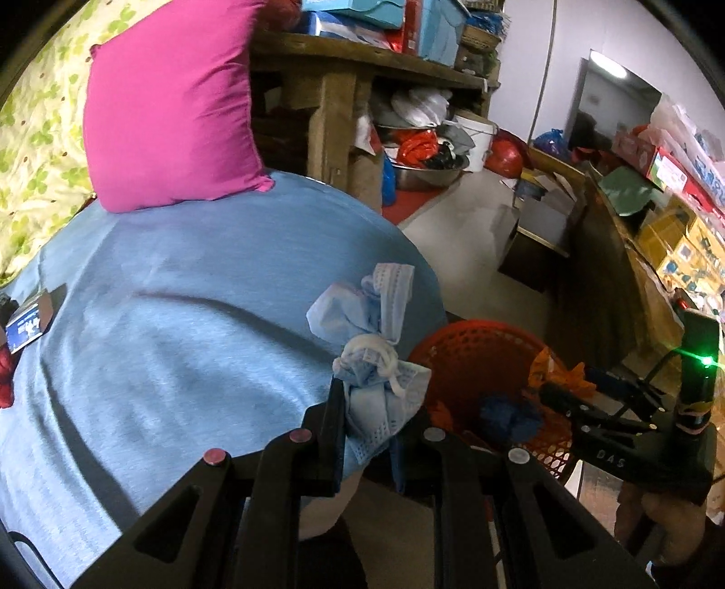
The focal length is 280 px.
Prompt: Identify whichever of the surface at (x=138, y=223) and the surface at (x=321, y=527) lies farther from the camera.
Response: surface at (x=138, y=223)

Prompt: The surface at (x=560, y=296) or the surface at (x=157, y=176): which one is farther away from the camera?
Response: surface at (x=560, y=296)

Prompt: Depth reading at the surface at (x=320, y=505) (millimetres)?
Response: 197

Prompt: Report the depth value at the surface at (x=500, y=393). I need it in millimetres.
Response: 354

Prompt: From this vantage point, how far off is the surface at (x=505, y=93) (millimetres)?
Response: 1379

